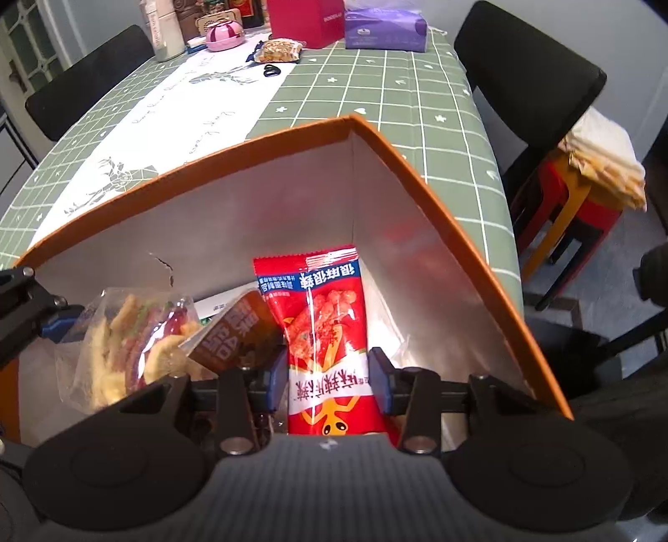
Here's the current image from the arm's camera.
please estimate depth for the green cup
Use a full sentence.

I don't see a green cup.

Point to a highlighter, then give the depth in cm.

I don't see a highlighter.

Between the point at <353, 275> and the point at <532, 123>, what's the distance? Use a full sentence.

A string stretched from the point at <353, 275> to the point at <532, 123> would measure 41cm.

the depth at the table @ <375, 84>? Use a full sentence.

The table @ <375, 84> appears at a camera distance of 38cm.

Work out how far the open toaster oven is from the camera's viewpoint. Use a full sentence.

I can't see the open toaster oven here.

